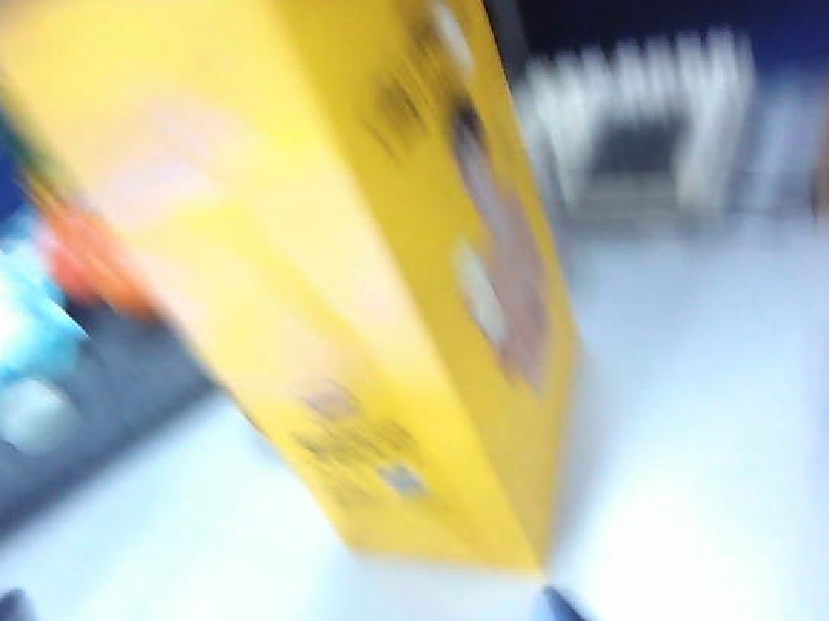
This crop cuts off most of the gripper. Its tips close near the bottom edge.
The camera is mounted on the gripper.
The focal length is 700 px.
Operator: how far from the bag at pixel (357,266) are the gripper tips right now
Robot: 12.2 cm
